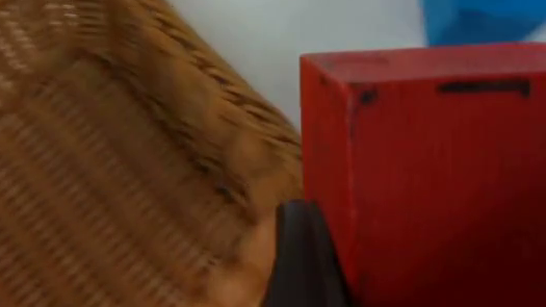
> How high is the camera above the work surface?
The camera is at 33.3cm.
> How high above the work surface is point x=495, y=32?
It's 3.1cm up.
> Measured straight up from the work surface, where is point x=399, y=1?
It's 0.0cm up.
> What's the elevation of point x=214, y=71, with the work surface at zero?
Its height is 6.3cm.
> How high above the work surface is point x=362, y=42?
Its height is 0.0cm.
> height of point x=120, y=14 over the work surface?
Its height is 4.8cm.
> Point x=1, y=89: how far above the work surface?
Its height is 1.9cm.
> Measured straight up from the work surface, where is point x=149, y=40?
It's 5.0cm up.
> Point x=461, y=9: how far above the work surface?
It's 4.8cm up.
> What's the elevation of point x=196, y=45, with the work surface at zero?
It's 6.2cm up.
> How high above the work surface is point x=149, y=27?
Its height is 6.0cm.
